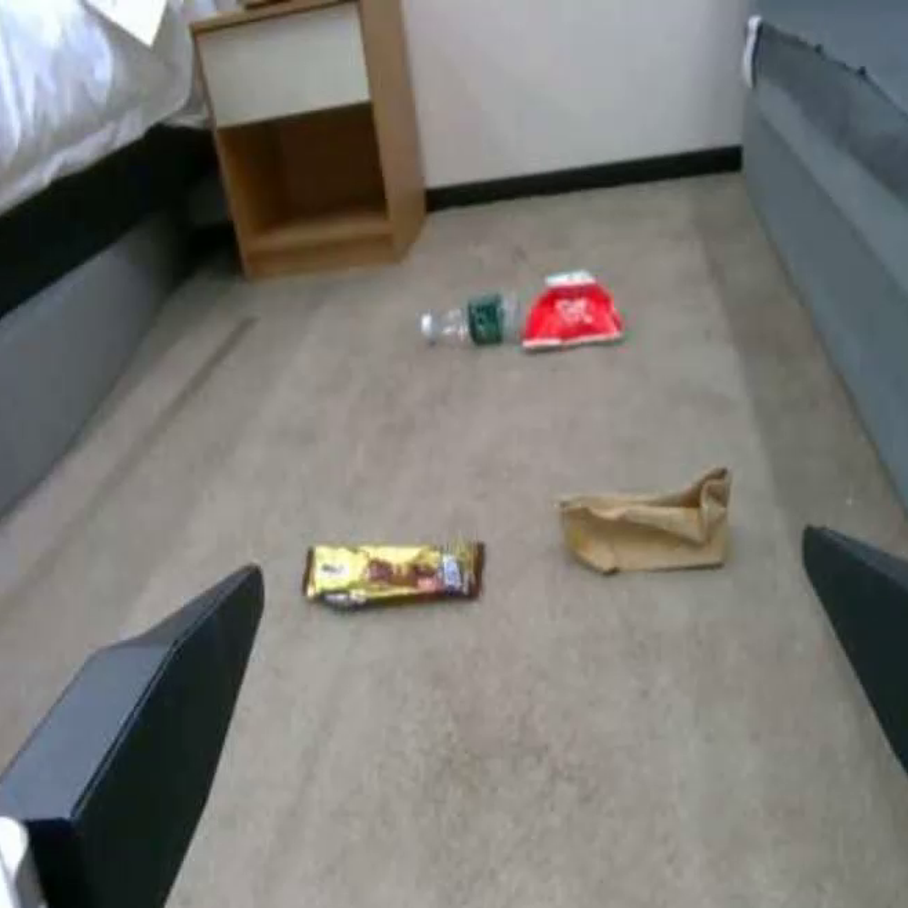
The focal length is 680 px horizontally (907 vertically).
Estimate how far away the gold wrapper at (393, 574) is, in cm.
78.5
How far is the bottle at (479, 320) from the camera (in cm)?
120.0
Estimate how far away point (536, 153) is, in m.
1.764
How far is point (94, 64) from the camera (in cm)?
118.1
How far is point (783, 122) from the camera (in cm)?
108.7
